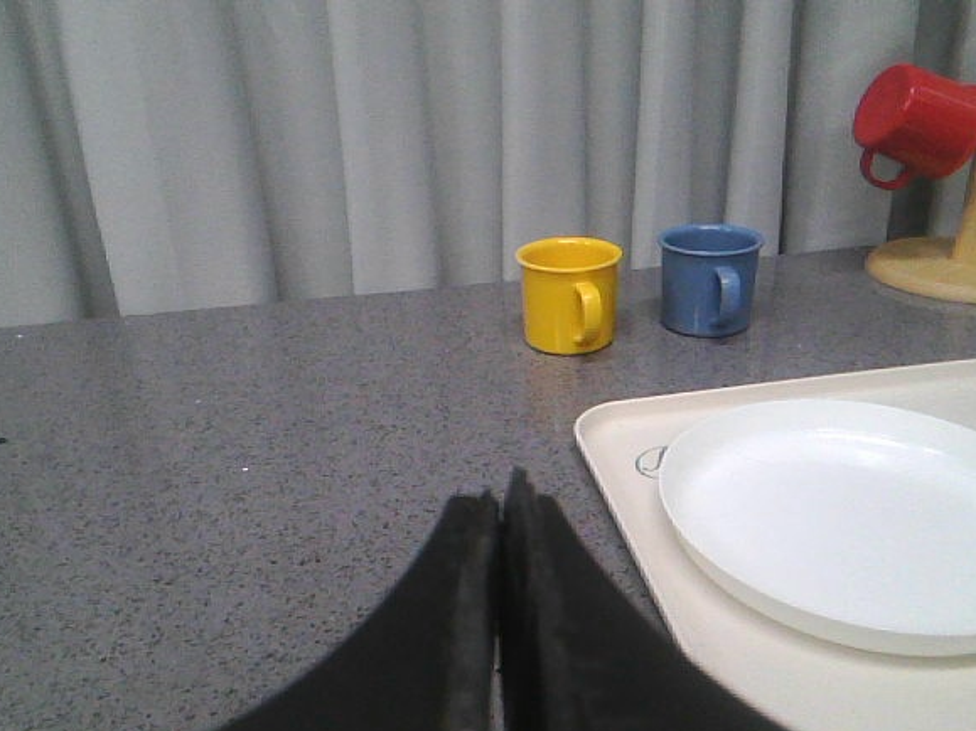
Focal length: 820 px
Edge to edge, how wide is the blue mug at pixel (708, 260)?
My estimate is 2.5 in.
